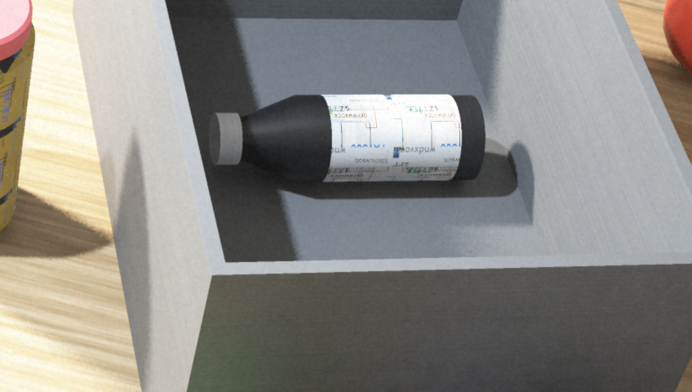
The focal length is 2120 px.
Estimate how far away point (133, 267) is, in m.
1.137
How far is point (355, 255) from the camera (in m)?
1.218
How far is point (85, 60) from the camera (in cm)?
127.9
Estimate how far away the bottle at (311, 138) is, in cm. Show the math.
Actual span ~ 16.2 cm
Endpoints: (209, 138), (485, 138)
Apparent span = 485 - 209 = 276 px
Distance = focal length * actual span / apparent span = 2120 * 16.2 / 276 = 124.4 cm
